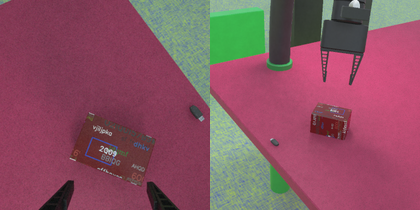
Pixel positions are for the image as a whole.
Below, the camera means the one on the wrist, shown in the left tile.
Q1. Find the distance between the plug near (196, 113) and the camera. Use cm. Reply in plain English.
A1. Relative to the camera, the plug near (196, 113) sits at a depth of 28.8 cm.

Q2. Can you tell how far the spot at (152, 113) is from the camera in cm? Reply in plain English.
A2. In this image, the depth of the spot at (152, 113) is roughly 29.2 cm.

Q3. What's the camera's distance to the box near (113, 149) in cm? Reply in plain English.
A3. In camera coordinates, the box near (113, 149) has a depth of 22.0 cm.

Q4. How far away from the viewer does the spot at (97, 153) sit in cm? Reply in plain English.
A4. The estimated depth of the spot at (97, 153) from the camera is 21.8 cm.

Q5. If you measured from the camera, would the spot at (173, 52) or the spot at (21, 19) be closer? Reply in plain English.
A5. Depth-wise, of the spot at (173, 52) and the spot at (21, 19), the nearer is the spot at (21, 19).

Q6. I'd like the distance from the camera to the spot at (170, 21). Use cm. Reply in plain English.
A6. The scene depth at the spot at (170, 21) is 105.1 cm.

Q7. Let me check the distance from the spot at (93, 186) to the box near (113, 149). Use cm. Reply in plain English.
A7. distance from the spot at (93, 186) to the box near (113, 149) is roughly 7.8 cm

